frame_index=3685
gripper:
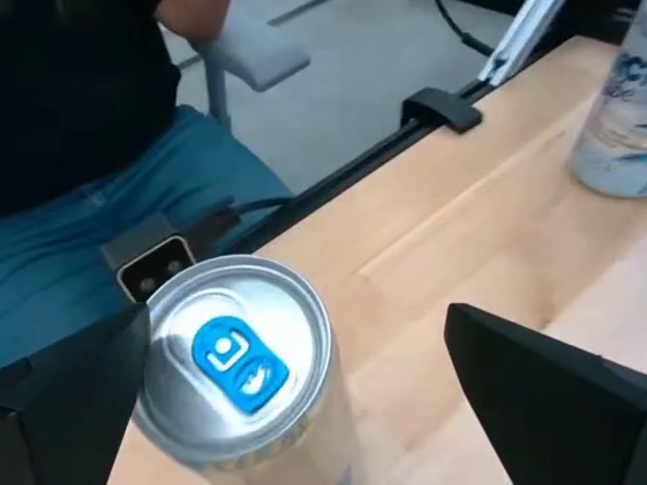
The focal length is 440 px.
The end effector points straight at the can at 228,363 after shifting 0.018 m left and 0.004 m down.
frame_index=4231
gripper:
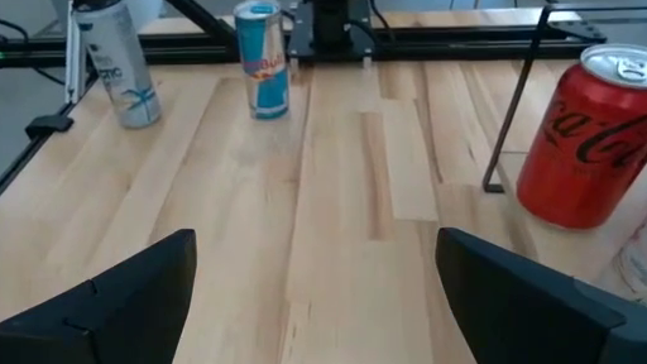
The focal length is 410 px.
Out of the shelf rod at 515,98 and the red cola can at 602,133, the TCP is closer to the red cola can.
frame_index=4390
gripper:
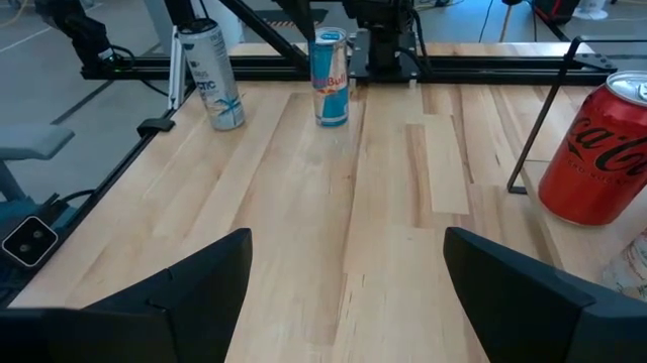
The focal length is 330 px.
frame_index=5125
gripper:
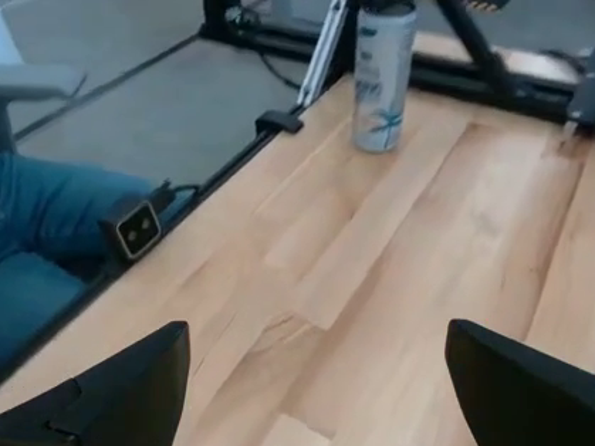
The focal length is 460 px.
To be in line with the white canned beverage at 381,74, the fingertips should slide 0.092 m right.
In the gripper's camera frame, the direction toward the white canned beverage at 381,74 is up.
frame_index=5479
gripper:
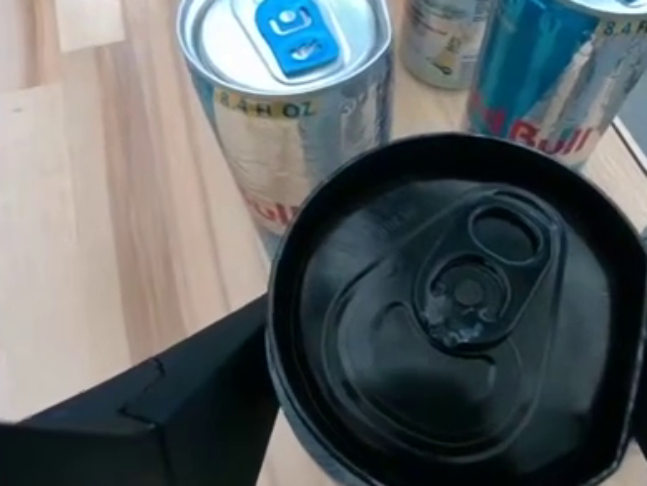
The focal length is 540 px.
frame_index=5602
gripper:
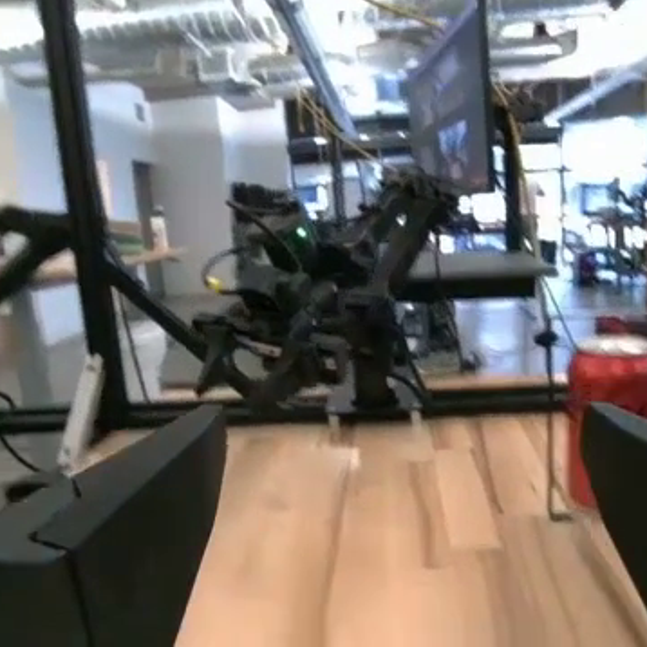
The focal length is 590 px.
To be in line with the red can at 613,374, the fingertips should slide 0.164 m right.
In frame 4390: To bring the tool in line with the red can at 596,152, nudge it right.
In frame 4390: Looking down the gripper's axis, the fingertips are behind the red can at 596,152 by 0.146 m.
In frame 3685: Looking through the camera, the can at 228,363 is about 0.100 m away.
